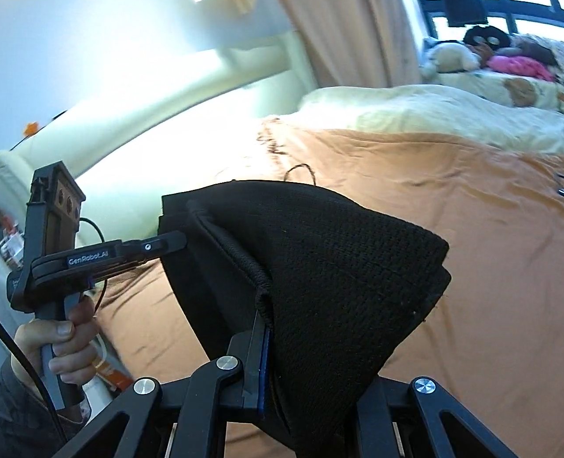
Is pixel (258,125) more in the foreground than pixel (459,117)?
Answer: no
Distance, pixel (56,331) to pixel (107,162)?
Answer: approx. 33.8 inches
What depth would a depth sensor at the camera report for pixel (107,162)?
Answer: approx. 32.1 inches
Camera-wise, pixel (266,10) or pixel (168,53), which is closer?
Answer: pixel (168,53)
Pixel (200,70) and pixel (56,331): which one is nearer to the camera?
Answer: pixel (56,331)
